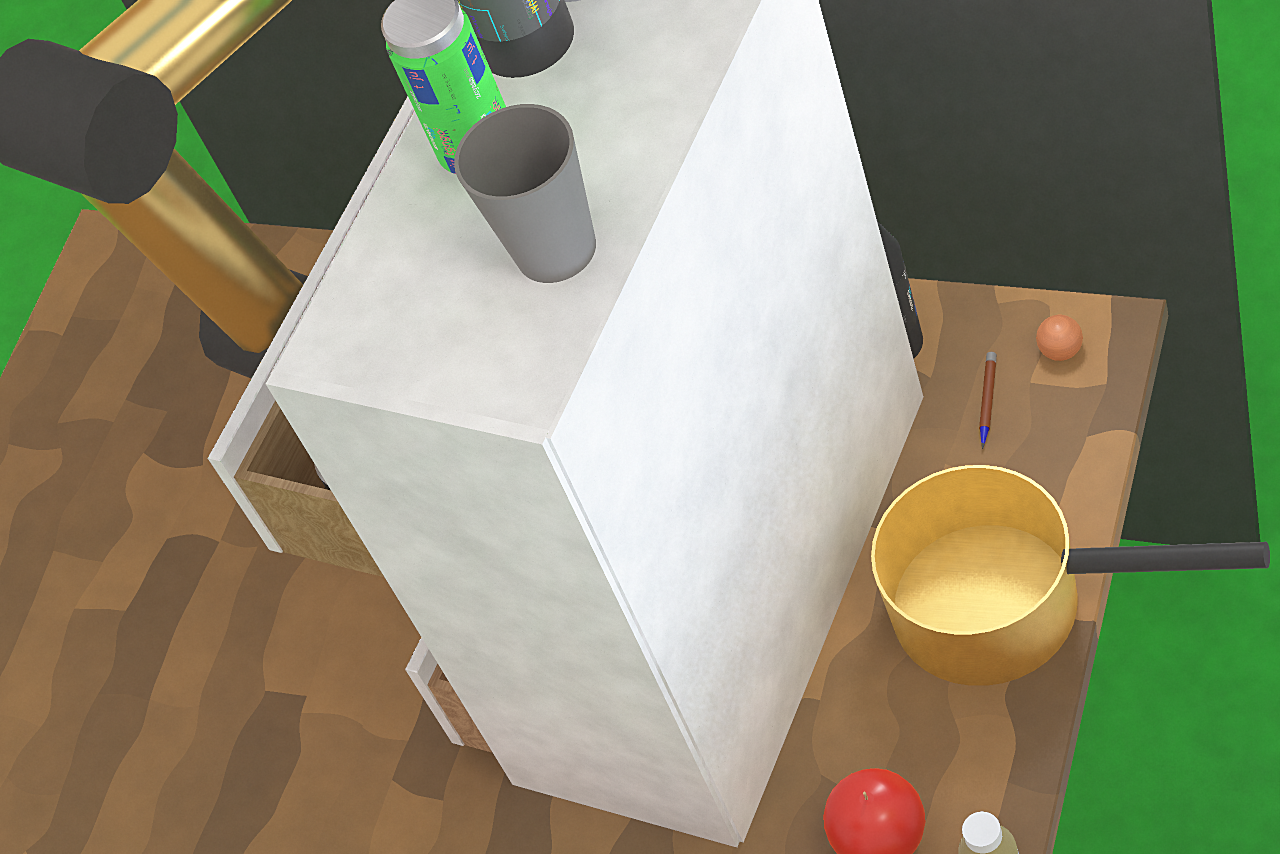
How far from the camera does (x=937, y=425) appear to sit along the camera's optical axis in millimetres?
2424

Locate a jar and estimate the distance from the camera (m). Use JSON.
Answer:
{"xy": [440, 70], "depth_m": 1.787}

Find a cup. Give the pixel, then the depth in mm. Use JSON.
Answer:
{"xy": [518, 165], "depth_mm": 1797}

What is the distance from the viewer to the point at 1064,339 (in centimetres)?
239.9

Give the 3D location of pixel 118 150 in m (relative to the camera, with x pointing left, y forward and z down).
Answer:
(0.421, 2.101, -0.223)

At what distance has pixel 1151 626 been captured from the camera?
3.201m

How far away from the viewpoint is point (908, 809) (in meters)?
2.139

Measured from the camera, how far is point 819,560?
7.442 ft

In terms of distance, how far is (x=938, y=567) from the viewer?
7.654ft

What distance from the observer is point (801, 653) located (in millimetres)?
2272

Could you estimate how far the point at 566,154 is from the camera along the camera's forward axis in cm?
177.4

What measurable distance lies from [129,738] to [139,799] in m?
0.068

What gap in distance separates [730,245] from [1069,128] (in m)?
0.796

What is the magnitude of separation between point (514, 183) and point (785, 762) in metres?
0.684

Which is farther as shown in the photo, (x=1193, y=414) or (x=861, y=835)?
(x=1193, y=414)

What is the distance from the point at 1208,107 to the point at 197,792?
46.19 inches

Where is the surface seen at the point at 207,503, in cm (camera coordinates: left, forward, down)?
(42.9, 258.0, 7.6)

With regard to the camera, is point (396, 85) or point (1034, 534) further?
point (396, 85)

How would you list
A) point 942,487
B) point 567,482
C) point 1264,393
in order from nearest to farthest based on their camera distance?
point 567,482, point 942,487, point 1264,393
